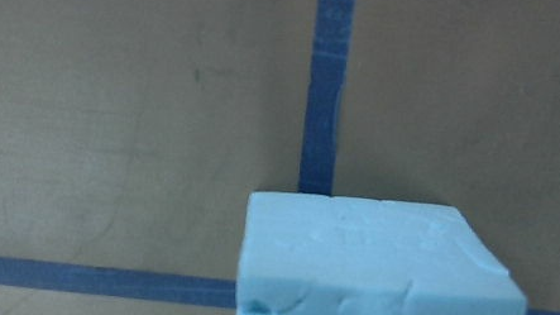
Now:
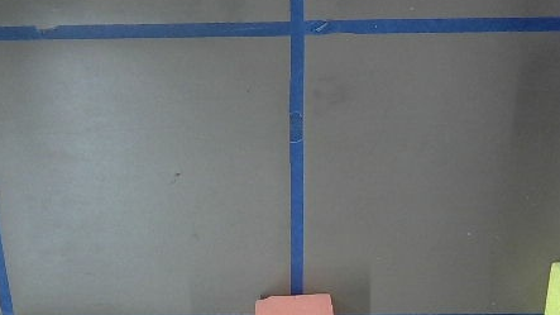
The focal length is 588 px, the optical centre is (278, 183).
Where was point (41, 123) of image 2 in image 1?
out of view
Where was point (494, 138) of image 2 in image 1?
out of view
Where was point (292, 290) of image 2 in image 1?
out of view
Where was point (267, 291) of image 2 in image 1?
out of view
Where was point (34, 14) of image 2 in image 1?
out of view
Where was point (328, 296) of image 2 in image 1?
out of view
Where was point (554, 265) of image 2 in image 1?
out of view
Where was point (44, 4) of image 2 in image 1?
out of view
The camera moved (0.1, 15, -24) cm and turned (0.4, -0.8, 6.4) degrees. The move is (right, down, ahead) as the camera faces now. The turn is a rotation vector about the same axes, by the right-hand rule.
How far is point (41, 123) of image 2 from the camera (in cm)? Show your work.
In image 1: out of view, so can't triangulate
Depth ~ 45.1 cm
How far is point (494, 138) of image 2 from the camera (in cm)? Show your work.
In image 1: out of view, so can't triangulate
Depth ~ 45.0 cm
